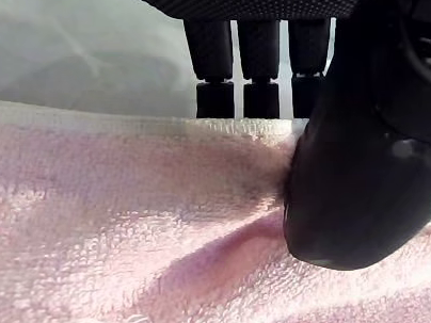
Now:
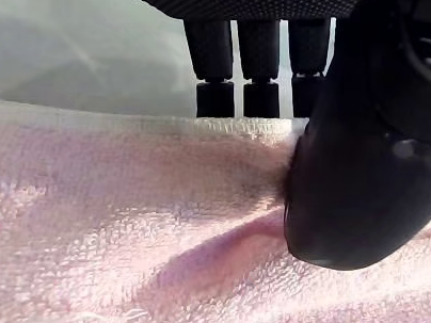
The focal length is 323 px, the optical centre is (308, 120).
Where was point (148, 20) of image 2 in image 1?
[145, 14]
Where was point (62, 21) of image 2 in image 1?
[56, 15]
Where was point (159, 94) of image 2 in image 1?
[157, 89]
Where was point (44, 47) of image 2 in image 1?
[37, 41]
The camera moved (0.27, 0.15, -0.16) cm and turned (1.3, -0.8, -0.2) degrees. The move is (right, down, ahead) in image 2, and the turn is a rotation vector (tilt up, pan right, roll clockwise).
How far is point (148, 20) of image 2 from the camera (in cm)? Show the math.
Match in image 1: (145, 14)
Lens distortion: small
With the camera's turn undone = (145, 14) rotated by (-1.3, 0.8, 0.2) degrees = (152, 22)
Disparity in x = 152 − 148 = 4 px, too small to triangulate
Depth ≈ 18.6 cm
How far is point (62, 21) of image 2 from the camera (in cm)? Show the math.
Match in image 1: (56, 15)
Lens distortion: small
With the camera's turn undone = (56, 15) rotated by (-1.3, 0.8, 0.2) degrees = (65, 23)
Disparity in x = 65 − 62 = 3 px, too small to triangulate
Depth ≈ 17.9 cm
